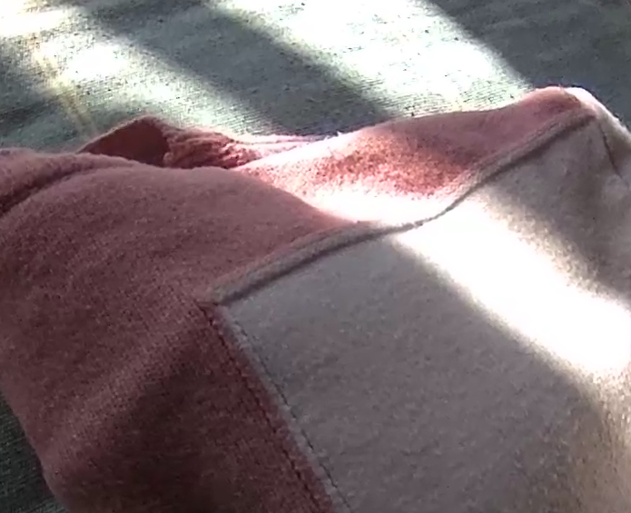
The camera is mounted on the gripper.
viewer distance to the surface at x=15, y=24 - 264 mm
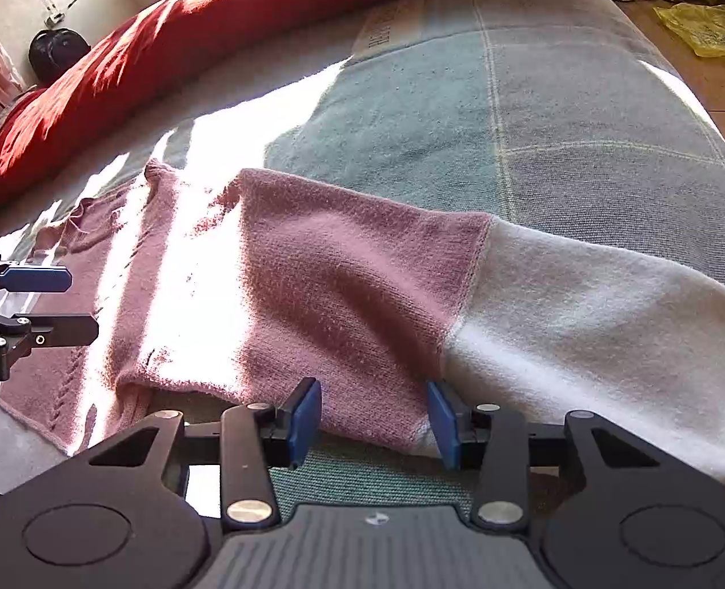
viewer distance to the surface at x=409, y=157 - 261 mm
